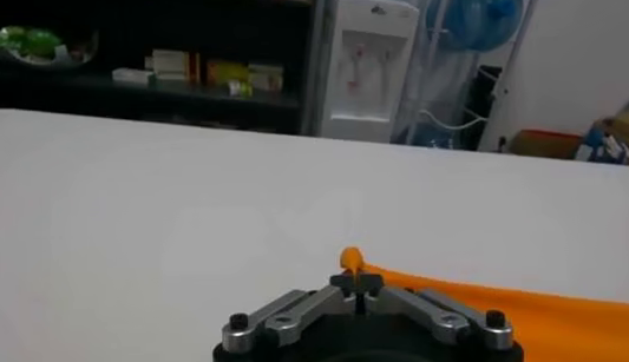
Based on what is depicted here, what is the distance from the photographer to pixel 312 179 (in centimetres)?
39.0

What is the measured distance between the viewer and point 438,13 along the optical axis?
4.616 feet

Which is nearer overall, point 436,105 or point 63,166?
point 63,166

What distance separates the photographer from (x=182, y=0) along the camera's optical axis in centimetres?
157.5

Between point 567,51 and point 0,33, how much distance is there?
2363 mm

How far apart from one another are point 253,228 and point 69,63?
149.5 centimetres

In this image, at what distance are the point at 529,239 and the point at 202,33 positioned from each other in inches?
62.98

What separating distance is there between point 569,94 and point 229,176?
85.23 inches

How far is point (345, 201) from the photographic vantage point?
1.194 ft

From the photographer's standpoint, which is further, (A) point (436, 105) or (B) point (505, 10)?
(A) point (436, 105)

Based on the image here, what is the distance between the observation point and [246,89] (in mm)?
1559

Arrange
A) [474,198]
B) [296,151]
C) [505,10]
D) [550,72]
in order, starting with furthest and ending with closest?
[550,72]
[505,10]
[296,151]
[474,198]

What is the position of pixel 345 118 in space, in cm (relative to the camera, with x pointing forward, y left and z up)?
(151.3, -12.2, 24.3)

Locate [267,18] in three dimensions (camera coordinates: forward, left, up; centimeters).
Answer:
(163.1, 19.4, 67.6)

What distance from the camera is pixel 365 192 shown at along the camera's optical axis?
0.381 m

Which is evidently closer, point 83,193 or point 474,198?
point 83,193

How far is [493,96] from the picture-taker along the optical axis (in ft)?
5.253

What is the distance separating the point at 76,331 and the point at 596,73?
2.401m

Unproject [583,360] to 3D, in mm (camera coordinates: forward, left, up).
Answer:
(231, -170, -113)

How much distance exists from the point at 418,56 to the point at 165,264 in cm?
174.3

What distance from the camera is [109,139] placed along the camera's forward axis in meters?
0.411

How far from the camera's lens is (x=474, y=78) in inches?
71.01

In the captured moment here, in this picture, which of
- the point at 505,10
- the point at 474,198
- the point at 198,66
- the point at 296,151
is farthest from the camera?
the point at 198,66
